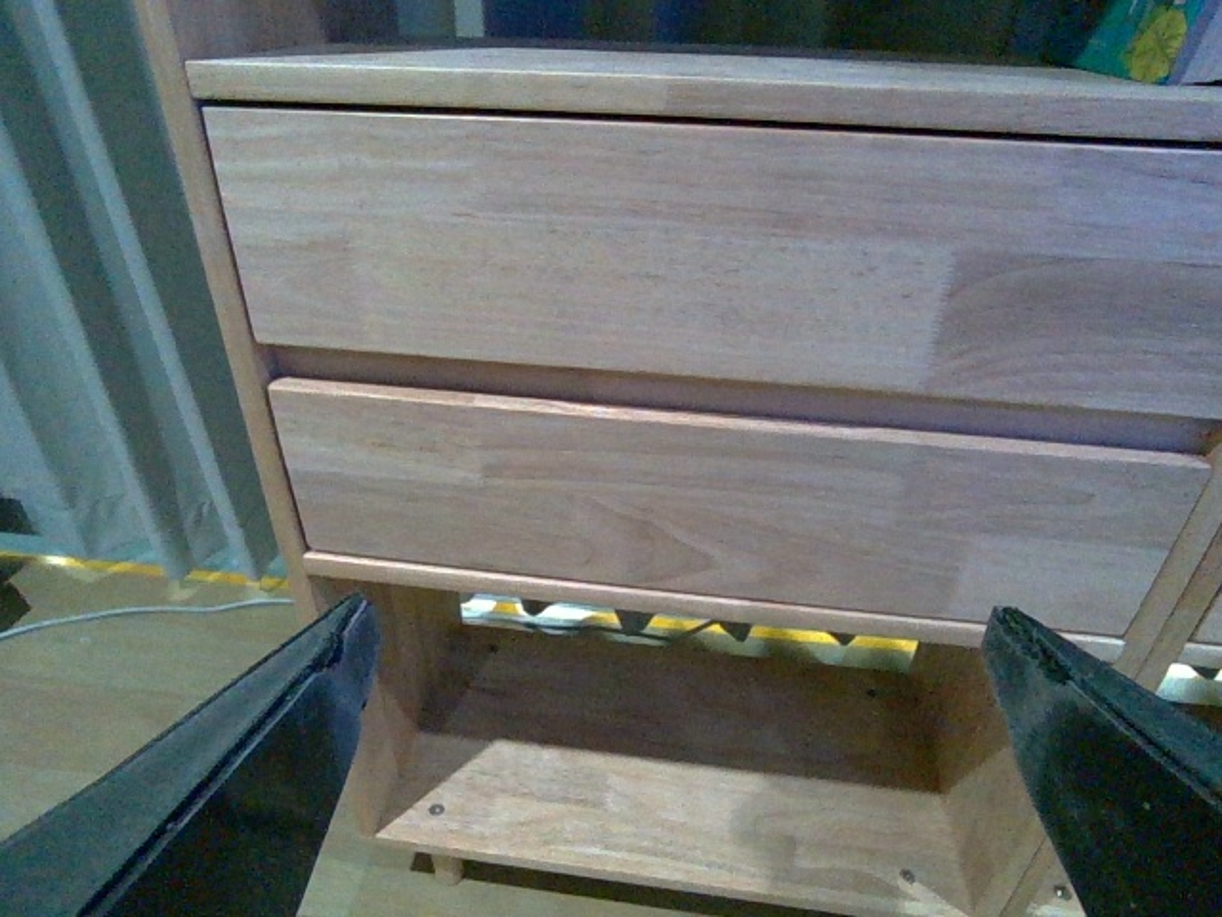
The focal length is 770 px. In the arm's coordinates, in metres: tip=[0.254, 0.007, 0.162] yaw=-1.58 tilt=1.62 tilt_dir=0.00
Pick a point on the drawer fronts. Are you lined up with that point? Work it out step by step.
Drawer fronts: pixel (726, 249)
Where the gripper would land, going straight down: below the picture
Gap right in the picture: about 0.048 m
Gap up in the picture: about 0.302 m
Picture right, in the arm's axes = (cos(yaw), sin(yaw)) = (cos(-1.58), sin(-1.58)) = (-0.009, -1.000)
Picture up, in the arm's axes = (-sin(yaw), cos(yaw)) = (1.000, -0.009)
Move = gap right * picture right + gap up * picture up = 0.048 * (-0.009, -1.000) + 0.302 * (1.000, -0.009) = (0.302, -0.051) m
Target = tip + move = (0.254, 0.007) + (0.302, -0.051) = (0.556, -0.044) m
Length of the move = sqrt(0.302^2 + (-0.051)^2) = 0.306 m
Lined up (within 0.02 m)? 0.306 >= 0.02, so no
